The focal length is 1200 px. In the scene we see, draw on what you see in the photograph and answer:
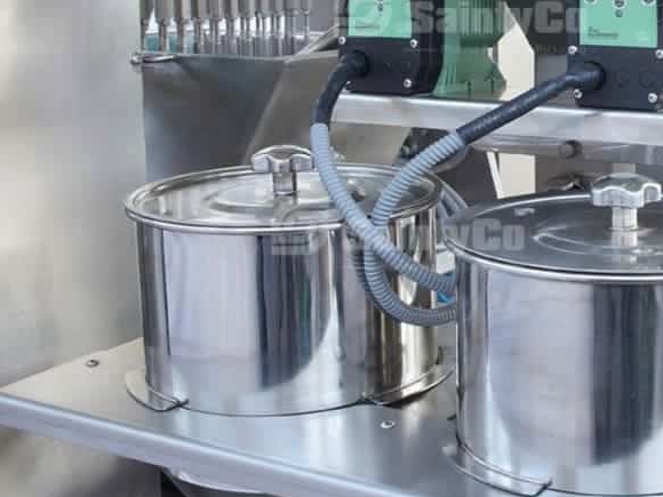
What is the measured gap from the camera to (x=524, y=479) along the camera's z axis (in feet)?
3.12

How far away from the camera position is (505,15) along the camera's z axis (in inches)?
49.4

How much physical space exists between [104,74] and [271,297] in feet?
1.83

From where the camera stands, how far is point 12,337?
1.46 metres

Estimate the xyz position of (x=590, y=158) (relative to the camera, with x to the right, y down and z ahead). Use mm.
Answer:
(278, -97, 1280)

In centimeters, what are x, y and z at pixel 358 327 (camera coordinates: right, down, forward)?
(3, 7, 112)

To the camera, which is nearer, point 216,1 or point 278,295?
point 278,295

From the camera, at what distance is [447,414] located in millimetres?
1119

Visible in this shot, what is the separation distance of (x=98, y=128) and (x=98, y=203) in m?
0.10

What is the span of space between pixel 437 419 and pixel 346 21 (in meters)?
0.38

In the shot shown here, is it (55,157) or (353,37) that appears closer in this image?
(353,37)

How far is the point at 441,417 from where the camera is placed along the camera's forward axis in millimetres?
1109

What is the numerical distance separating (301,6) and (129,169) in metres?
0.37

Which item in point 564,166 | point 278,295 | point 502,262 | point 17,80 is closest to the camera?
point 502,262

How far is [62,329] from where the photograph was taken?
1.52 meters

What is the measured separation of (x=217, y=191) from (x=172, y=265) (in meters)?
0.17

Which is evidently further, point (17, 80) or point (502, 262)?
point (17, 80)

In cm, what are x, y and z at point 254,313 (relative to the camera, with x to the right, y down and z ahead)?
(-7, 6, 109)

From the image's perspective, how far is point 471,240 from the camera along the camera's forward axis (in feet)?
3.27

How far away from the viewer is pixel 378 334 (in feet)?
3.73

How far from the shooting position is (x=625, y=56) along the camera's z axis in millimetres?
935

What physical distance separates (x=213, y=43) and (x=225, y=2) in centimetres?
6

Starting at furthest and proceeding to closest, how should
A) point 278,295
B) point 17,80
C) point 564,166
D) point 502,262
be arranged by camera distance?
point 564,166, point 17,80, point 278,295, point 502,262
